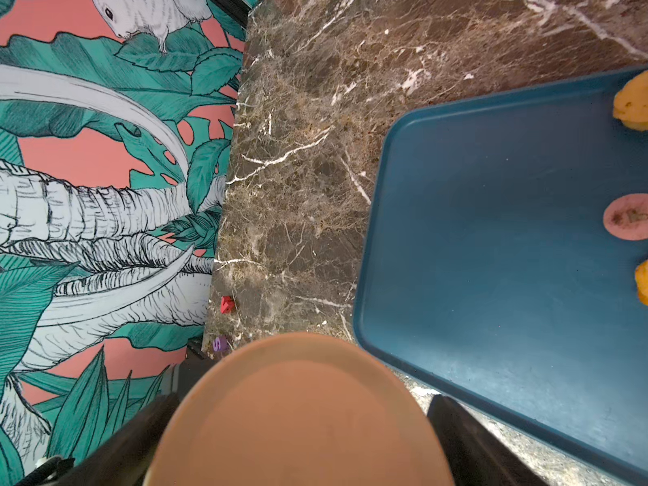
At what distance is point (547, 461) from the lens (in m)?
0.23

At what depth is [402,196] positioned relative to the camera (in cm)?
32.7

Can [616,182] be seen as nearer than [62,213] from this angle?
Yes

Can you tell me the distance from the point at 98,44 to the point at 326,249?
503 millimetres

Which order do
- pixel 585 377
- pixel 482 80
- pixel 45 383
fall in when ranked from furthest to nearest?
pixel 45 383
pixel 482 80
pixel 585 377

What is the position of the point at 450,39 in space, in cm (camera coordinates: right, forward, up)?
(13.7, 31.5, 20.8)

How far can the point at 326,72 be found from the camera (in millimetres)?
426

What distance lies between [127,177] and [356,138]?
0.42m

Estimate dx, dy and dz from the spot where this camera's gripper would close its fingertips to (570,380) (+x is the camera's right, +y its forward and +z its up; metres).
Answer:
(0.198, 0.132, -0.048)

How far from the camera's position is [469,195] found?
285 millimetres

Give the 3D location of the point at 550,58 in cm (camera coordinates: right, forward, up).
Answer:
(19.8, 26.0, 15.1)

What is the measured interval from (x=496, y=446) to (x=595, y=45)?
0.32 meters

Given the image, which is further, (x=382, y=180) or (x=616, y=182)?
(x=382, y=180)

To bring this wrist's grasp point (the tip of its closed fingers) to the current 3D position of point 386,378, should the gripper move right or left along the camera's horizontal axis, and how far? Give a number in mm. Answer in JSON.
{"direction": "right", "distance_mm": 25}

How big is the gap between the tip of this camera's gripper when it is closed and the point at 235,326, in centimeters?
45.2

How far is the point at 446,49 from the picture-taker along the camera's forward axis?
0.32 meters

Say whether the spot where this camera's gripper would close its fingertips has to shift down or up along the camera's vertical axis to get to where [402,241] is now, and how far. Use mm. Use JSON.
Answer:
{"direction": "up", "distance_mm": 54}

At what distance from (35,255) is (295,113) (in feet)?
1.53

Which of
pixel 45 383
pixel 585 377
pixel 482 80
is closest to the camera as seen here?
pixel 585 377

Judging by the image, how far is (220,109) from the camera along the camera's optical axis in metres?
0.61

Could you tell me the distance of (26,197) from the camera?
37.9 cm

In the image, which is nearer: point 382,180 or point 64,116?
point 382,180

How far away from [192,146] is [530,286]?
60.3 cm

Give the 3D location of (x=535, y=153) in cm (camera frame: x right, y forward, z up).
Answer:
(18.4, 25.6, 7.3)

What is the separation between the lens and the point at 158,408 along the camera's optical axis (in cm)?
7.7

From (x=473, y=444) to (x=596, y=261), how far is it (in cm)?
23.0

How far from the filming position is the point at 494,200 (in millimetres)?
270
